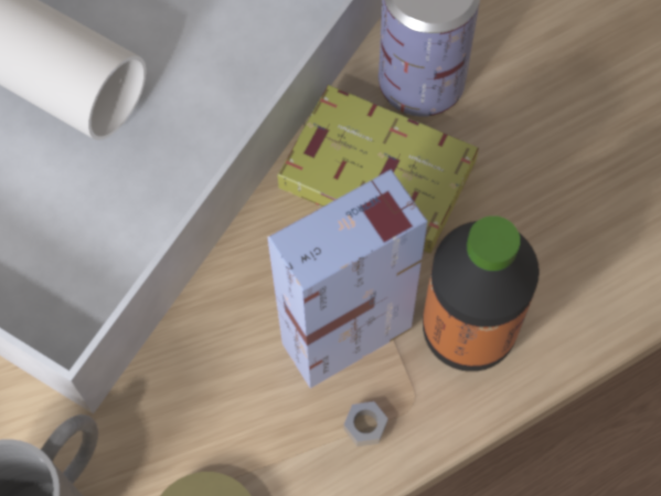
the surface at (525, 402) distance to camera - 0.84m
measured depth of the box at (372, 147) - 0.89m
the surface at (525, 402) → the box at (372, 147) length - 0.21m
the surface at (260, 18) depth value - 0.96m
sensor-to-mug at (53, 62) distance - 0.85m
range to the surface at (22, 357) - 0.80m
